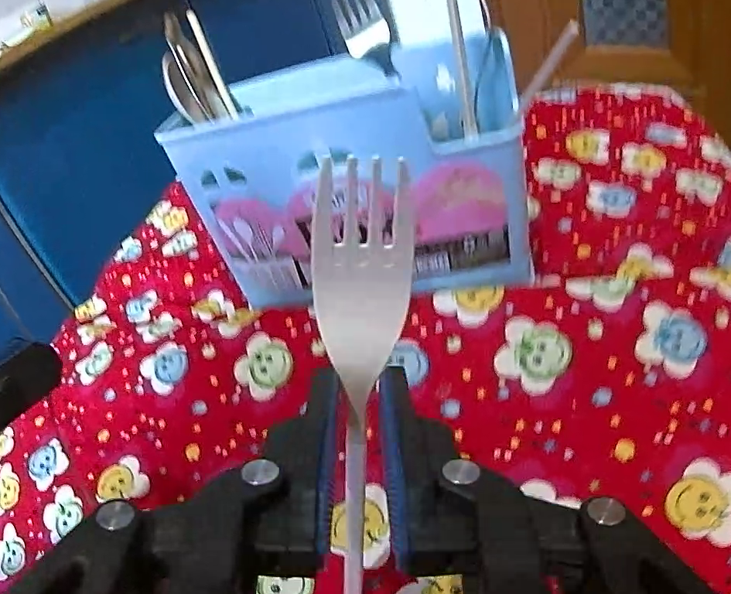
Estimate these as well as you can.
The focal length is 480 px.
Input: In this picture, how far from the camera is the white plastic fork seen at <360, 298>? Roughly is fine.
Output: 128 mm.
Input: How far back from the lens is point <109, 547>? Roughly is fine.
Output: 59 mm.
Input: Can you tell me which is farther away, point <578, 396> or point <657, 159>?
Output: Point <657, 159>.
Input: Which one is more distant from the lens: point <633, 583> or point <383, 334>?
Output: Point <383, 334>.
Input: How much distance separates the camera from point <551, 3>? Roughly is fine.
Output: 1053 mm.
